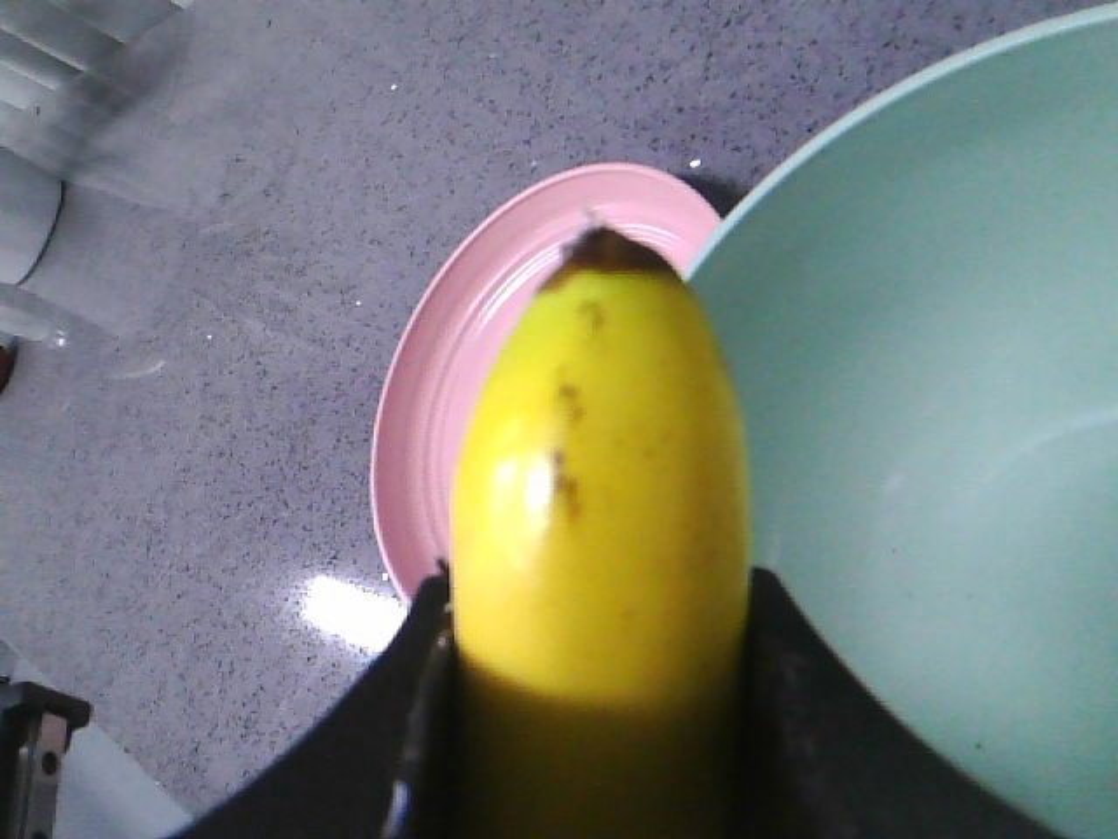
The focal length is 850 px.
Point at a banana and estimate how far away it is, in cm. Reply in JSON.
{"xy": [600, 520], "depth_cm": 8.2}
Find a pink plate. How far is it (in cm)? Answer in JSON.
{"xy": [463, 318], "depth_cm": 40.6}
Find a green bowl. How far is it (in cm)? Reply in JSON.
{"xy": [910, 289], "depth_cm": 21.8}
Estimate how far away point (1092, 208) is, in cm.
18.9
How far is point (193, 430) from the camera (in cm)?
59.1
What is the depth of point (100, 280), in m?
0.838
